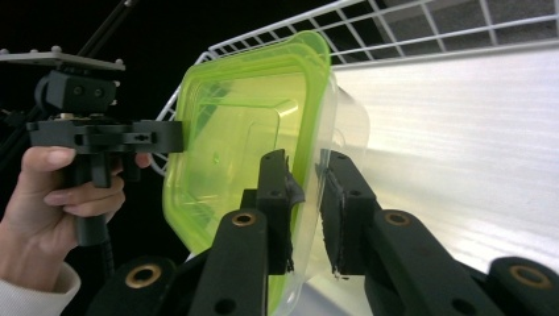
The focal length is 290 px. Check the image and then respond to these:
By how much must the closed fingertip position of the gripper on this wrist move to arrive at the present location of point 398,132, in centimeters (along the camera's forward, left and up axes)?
(4.9, -5.9, 2.1)

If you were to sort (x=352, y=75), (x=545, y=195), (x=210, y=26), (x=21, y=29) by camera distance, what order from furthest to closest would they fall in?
(x=210, y=26), (x=21, y=29), (x=352, y=75), (x=545, y=195)

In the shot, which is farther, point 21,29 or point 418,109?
point 21,29

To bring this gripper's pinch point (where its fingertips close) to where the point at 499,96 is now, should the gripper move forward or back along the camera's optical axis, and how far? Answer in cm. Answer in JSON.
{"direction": "forward", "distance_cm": 2.0}

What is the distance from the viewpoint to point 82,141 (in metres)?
0.21

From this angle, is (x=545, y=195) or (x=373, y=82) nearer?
(x=545, y=195)

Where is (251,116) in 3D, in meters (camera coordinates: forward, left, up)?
(0.177, 0.017, 0.025)

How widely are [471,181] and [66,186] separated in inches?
11.27

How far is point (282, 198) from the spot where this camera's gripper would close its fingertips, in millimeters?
41

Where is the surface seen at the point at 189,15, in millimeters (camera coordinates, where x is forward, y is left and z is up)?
(1055, 332, 528)

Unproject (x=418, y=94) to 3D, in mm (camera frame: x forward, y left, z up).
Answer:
(164, -80, 37)

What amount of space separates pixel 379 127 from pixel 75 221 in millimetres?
263

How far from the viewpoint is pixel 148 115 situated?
1.09 meters

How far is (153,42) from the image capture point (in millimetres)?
1027

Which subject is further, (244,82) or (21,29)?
(21,29)

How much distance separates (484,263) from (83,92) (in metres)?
0.30

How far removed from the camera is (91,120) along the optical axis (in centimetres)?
23.4

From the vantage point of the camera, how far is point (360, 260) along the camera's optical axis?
3.06 inches

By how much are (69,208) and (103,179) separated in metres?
0.06

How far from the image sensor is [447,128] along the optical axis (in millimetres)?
142

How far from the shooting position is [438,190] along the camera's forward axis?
132 millimetres

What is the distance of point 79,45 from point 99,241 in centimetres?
93.6

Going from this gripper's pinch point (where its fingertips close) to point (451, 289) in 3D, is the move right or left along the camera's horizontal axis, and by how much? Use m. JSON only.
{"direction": "right", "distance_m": 0.020}

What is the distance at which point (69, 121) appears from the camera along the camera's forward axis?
0.681ft

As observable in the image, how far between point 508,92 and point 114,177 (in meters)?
0.28

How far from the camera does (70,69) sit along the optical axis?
0.24 meters

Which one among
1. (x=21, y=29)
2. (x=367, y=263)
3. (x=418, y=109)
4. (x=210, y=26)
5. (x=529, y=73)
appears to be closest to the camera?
(x=367, y=263)
